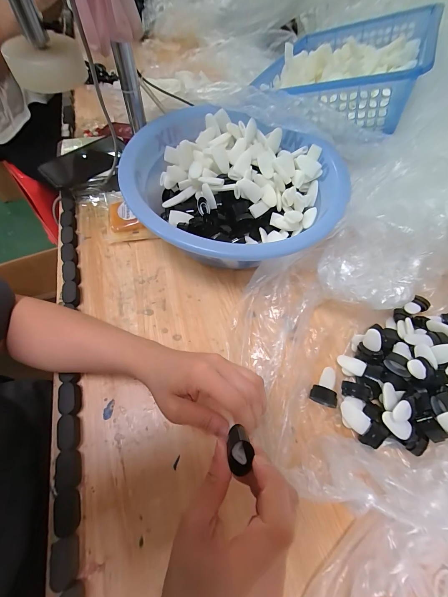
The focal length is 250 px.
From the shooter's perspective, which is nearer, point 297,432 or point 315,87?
point 297,432

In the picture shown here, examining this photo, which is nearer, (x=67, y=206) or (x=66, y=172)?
(x=67, y=206)

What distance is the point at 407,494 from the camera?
0.836 feet

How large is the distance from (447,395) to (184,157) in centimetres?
53.2

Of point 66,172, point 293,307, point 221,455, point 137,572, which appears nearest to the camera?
point 221,455

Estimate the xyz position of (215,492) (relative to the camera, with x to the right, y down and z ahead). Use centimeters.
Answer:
(-0.6, 13.7, 18.0)

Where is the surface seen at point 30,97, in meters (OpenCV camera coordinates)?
(-0.465, -0.483, 0.611)

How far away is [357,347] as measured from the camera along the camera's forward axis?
359 mm

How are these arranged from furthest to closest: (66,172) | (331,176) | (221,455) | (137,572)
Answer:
(66,172) → (331,176) → (137,572) → (221,455)

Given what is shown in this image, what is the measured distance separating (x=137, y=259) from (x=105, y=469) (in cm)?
29.8

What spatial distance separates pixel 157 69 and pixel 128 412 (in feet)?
3.10

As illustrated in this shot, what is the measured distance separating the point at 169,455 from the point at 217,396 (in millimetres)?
151

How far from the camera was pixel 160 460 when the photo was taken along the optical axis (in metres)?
0.30

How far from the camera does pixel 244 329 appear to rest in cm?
36.8

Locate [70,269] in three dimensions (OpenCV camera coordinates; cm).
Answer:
(-23.8, -4.4, 39.5)

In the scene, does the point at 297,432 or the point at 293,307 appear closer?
the point at 297,432

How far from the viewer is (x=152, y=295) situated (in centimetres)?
39.9

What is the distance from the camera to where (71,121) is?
0.58 m

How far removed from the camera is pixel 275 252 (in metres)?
0.32

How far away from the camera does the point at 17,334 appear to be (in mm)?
282

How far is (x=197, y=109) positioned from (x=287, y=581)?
0.68 m

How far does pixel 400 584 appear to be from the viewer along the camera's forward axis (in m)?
0.24

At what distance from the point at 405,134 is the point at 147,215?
443 millimetres
